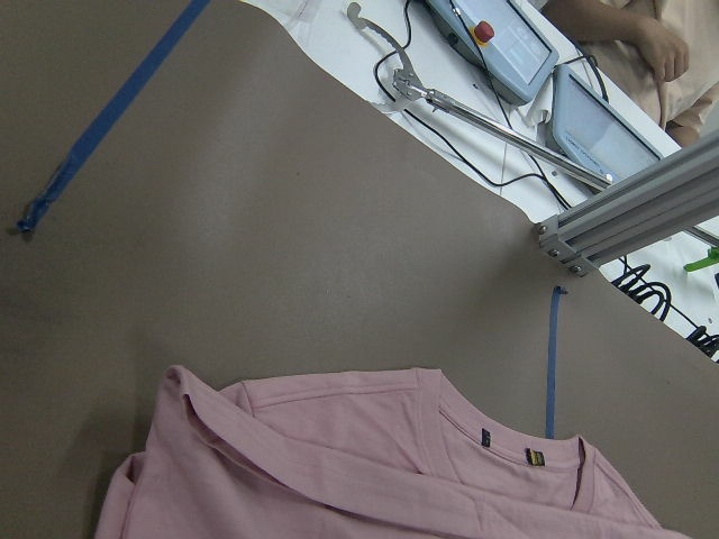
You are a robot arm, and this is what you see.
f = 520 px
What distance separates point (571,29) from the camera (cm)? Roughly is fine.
130 cm.
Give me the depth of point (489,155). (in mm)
735 mm.
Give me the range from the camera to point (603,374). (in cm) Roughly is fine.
51 cm.
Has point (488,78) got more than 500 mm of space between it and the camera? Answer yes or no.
Yes.
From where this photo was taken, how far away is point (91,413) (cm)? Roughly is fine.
25 cm.
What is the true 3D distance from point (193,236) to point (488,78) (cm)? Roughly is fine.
62 cm.
